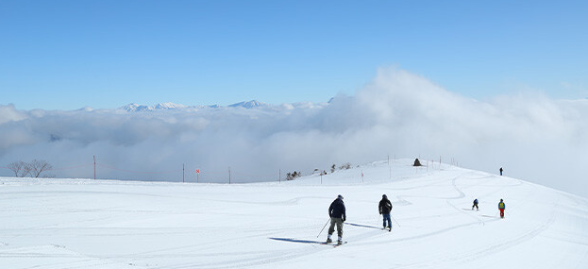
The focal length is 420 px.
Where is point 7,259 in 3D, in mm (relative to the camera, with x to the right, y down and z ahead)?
(-8917, 3879, 13179)

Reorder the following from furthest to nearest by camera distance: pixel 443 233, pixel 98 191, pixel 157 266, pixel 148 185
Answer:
1. pixel 148 185
2. pixel 98 191
3. pixel 443 233
4. pixel 157 266

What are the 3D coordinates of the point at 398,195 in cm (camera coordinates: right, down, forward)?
(948, 554, 3758)

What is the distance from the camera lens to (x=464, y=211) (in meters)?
30.5

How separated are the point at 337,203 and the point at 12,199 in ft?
60.3

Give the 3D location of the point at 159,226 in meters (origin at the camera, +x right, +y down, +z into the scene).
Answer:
(-6.35, 4.37, 19.85)

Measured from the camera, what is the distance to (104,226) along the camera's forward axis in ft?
63.2

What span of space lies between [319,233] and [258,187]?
833 inches

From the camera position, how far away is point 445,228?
22.6 m

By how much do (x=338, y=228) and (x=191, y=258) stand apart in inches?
233

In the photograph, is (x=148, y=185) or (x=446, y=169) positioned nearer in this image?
(x=148, y=185)

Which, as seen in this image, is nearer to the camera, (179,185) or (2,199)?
(2,199)

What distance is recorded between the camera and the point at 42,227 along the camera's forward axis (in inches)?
723

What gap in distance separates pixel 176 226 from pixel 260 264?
25.9ft

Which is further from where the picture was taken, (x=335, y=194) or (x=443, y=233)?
(x=335, y=194)

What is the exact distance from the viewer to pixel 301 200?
3166cm

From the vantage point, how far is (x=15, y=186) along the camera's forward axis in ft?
89.2

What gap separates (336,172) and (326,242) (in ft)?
166

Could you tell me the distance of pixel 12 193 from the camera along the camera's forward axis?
24.6 meters

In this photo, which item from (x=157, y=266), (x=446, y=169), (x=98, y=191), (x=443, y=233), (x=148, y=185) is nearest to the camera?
(x=157, y=266)

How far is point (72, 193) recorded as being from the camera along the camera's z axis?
26194 mm

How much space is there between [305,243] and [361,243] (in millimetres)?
2438

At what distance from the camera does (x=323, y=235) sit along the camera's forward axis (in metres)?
19.2
